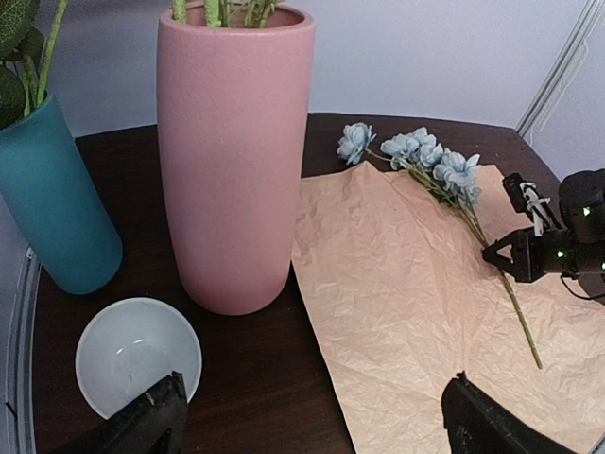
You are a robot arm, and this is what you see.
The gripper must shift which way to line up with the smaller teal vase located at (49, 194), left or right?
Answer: left
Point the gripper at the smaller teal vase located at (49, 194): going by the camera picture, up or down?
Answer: up
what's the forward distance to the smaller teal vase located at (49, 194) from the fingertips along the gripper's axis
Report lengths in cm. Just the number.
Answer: 12.5
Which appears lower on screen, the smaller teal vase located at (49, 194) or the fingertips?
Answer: the fingertips
